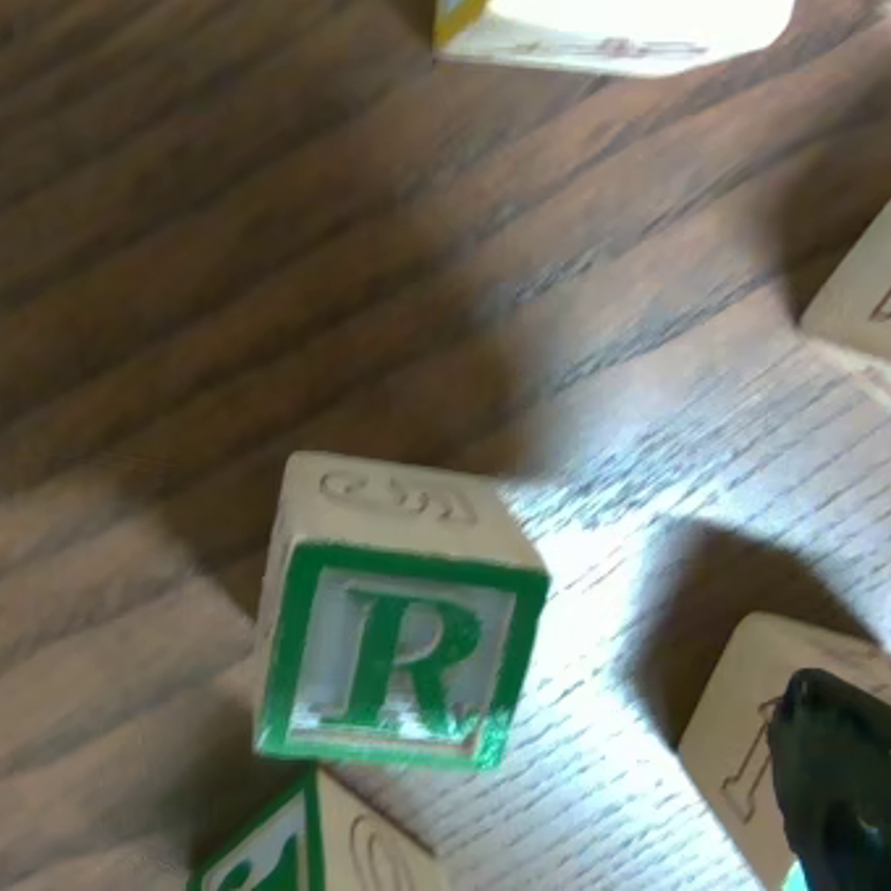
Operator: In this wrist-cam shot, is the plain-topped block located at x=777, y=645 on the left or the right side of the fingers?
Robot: right
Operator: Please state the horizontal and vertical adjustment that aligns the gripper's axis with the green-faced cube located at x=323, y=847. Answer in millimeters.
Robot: left 3 mm; down 32 mm
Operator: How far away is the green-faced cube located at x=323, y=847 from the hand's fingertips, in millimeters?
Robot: 33 mm
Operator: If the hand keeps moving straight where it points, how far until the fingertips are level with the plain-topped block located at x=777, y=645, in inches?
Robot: 1.1 in
